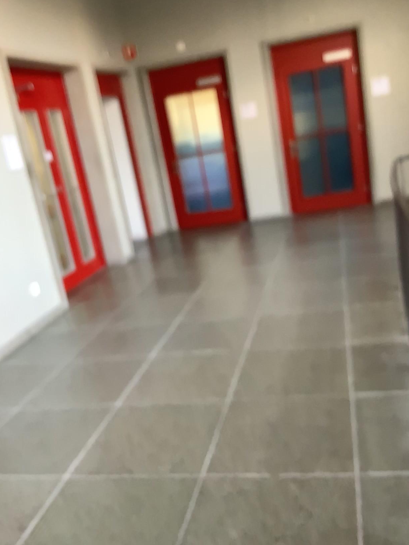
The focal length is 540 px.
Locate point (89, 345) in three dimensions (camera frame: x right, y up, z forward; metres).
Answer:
(-0.91, -0.58, 4.31)

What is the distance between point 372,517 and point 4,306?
11.4ft

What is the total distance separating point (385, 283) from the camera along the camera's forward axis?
14.8 ft

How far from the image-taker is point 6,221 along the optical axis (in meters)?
4.74

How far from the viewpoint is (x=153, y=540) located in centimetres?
214

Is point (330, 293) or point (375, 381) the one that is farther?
point (330, 293)

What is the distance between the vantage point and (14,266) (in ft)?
15.7

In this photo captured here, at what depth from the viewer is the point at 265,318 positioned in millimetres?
4189

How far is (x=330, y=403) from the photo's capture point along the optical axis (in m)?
2.87

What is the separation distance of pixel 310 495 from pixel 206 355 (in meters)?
1.60

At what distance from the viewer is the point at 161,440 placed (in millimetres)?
2814

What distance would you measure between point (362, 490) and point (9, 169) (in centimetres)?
399

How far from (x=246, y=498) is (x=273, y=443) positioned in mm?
399

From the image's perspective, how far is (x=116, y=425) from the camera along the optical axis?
3033 millimetres

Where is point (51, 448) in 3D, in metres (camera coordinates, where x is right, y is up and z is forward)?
(-0.82, -0.94, 2.92)

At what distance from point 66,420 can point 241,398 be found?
3.36 feet

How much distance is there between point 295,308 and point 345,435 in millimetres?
1778

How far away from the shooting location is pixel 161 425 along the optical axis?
2.96m

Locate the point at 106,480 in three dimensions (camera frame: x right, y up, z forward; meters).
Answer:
(-0.46, -0.98, 2.56)
